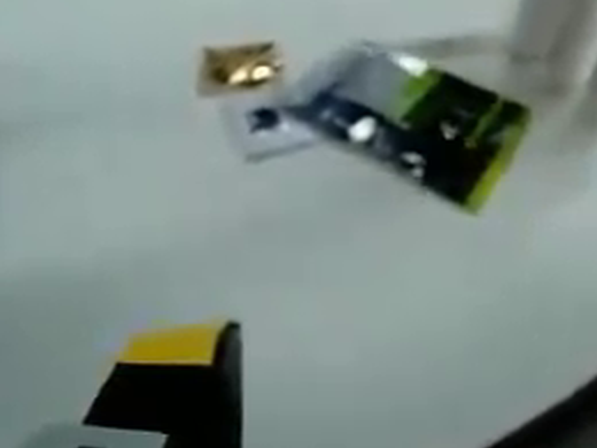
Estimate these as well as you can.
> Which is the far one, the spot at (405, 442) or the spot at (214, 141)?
the spot at (214, 141)
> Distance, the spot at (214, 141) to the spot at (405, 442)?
21.5 centimetres
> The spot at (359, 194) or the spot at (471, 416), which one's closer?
the spot at (471, 416)
